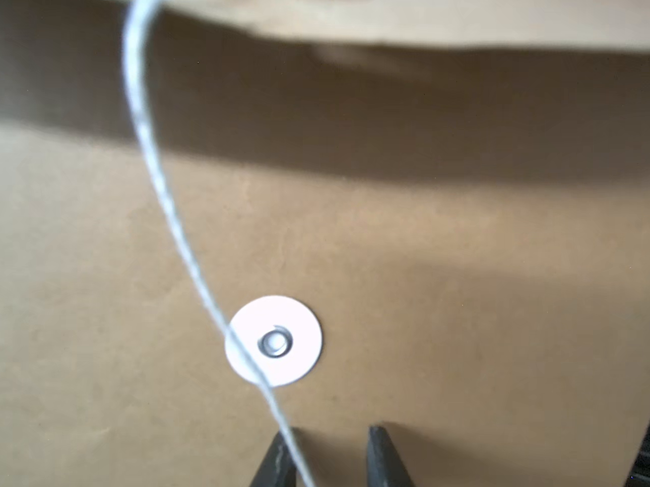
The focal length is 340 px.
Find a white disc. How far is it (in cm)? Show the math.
Pixel: (275, 325)
Edge pixels: (258, 298), (307, 372)
Size in pixels = sqrt((307 - 258)^2 + (372 - 298)^2) = 89 px
True size: about 2.3 cm
Distance = focal length * true size / size in pixels = 340 * 2.3 / 89 = 8.8 cm
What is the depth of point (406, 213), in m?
0.084
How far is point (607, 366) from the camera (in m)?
0.099
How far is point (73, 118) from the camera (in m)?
0.074
